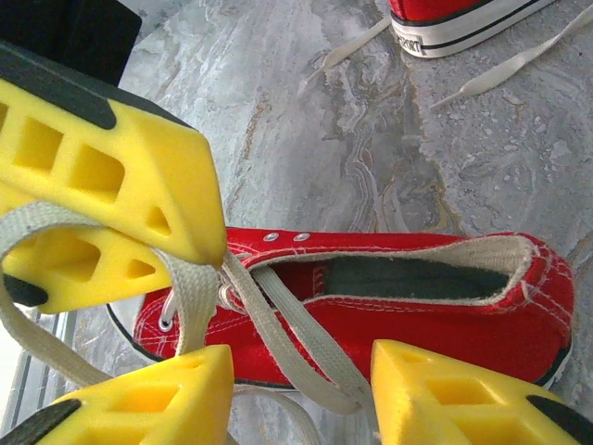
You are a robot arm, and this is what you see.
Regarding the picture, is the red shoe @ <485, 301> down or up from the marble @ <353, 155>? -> down
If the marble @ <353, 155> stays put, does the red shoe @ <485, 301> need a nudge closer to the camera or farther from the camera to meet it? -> farther
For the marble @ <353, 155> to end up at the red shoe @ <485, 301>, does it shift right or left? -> right
